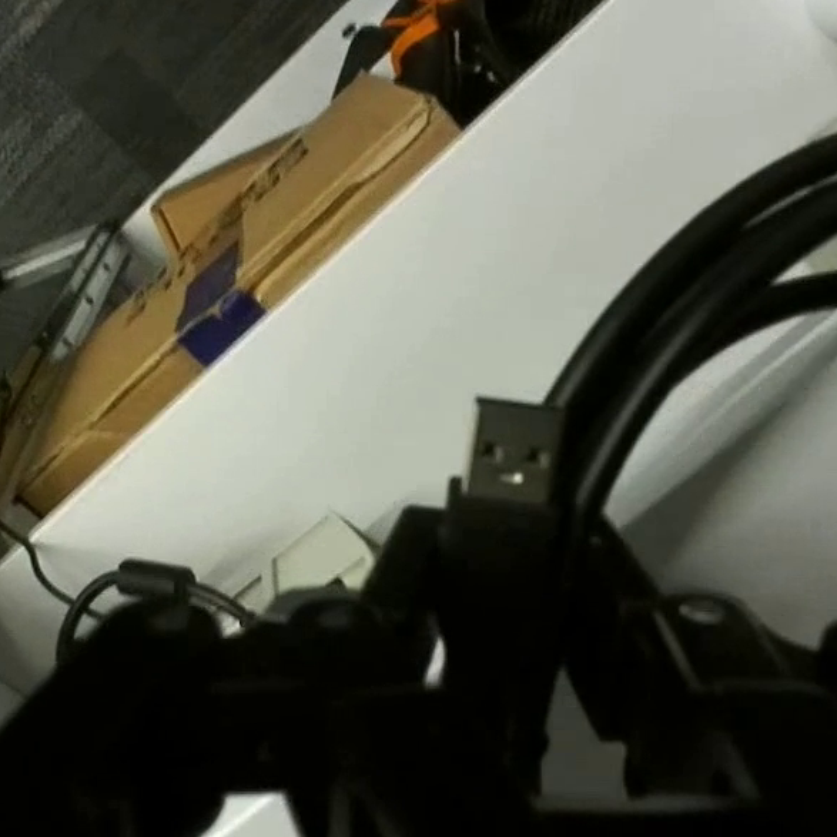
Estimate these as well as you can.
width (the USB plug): 1.3 centimetres.
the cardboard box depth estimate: 58.1 centimetres.
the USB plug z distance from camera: 15.7 centimetres.
